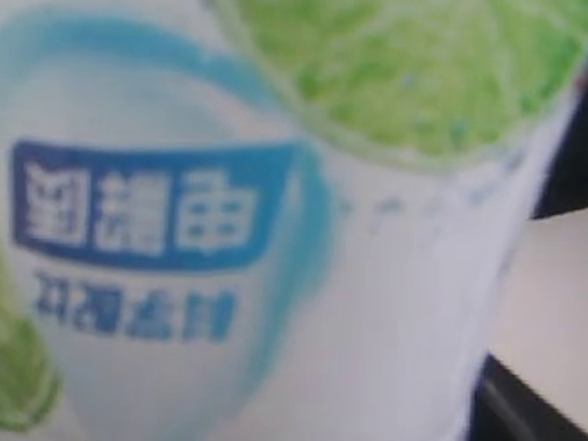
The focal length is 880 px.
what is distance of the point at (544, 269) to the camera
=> Looks like 420 millimeters.
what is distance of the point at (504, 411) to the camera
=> Looks like 99 millimeters.
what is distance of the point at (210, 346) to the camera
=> Looks like 75 millimeters.
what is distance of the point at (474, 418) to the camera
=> Looks like 103 millimeters.
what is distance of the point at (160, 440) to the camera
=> Looks like 77 millimeters.
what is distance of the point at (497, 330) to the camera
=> Looks like 401 millimeters.
